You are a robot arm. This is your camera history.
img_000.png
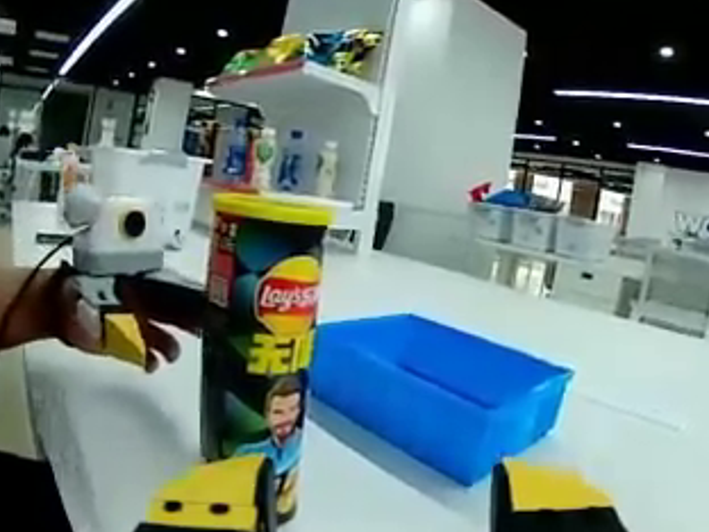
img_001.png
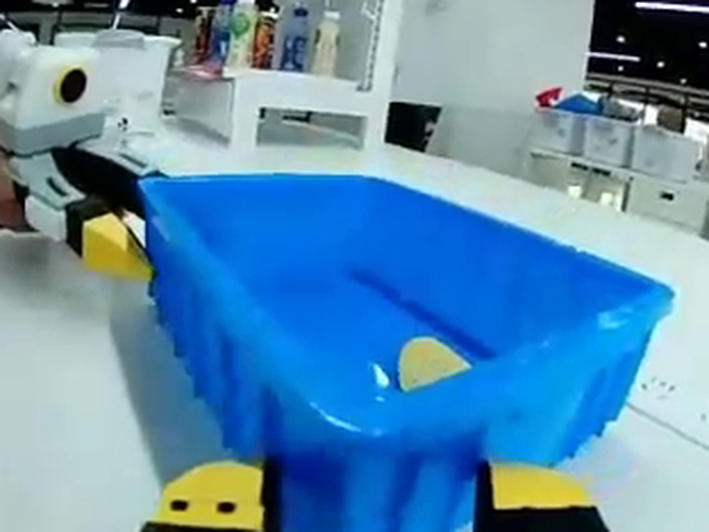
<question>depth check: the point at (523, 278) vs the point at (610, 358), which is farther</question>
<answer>the point at (523, 278)</answer>
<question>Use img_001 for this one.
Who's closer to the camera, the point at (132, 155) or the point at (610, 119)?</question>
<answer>the point at (132, 155)</answer>
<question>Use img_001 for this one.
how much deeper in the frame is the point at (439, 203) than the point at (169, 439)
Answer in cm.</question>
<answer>10.4 centimetres</answer>
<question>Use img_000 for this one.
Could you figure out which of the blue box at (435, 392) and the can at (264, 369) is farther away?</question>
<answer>the blue box</answer>
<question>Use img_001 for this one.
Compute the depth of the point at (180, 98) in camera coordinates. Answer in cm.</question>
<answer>139.4 centimetres</answer>
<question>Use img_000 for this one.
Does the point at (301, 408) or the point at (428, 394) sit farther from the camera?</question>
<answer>the point at (428, 394)</answer>
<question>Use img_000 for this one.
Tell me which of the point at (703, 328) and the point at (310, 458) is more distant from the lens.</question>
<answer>the point at (703, 328)</answer>
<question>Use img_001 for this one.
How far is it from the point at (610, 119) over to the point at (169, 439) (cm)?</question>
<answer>252.7 centimetres</answer>
